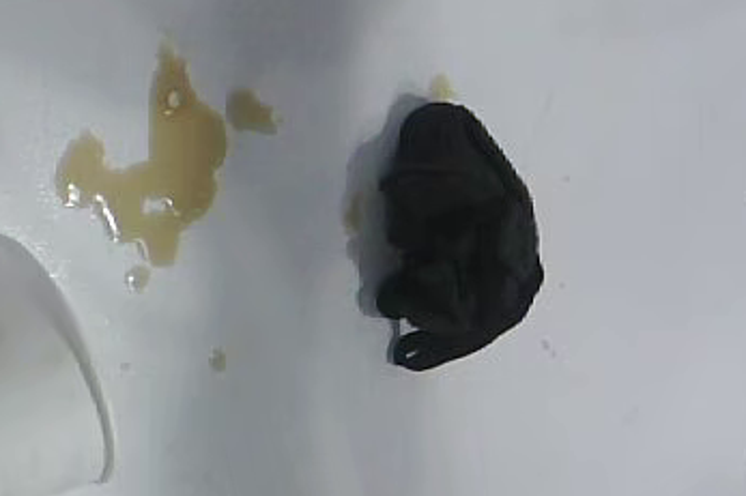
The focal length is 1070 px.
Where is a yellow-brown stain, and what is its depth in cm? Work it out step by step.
Position in the image: (151, 198)
Edge pixels: (105, 224), (198, 98)
Apparent span = √((198 - 105)² + (224 - 98)²) = 157 px
Real span ≈ 5.2 cm
Distance from the camera = focal length · real span / apparent span = 1070 · 5.2 / 157 = 35.4 cm
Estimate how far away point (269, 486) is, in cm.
40.8
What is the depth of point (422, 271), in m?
0.404
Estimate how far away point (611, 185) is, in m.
0.528
